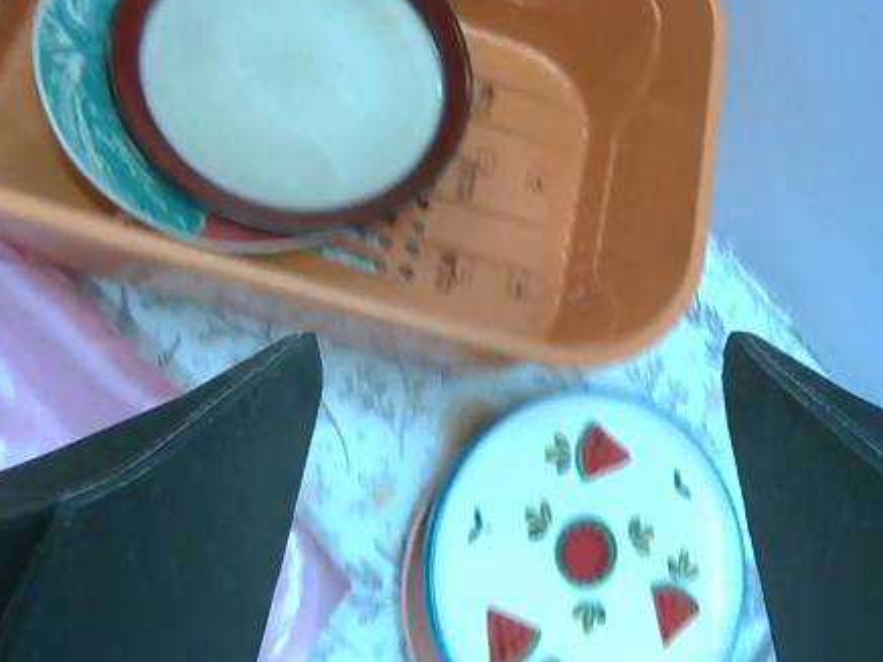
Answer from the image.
Query: Which half of the photo could be discarded by mistake without losing the part of the red-rimmed cream plate at column 290, row 57, left or right?
Result: right
Query: Dragging the teal floral plate at column 69, row 37 to the right in the image: toward the centre or away from the centre?
Result: toward the centre
Query: With sorted(objs, key=lambda o: o.x), would the teal floral plate at column 69, row 37 appear before or after a detection at the image's centre column?
Result: before
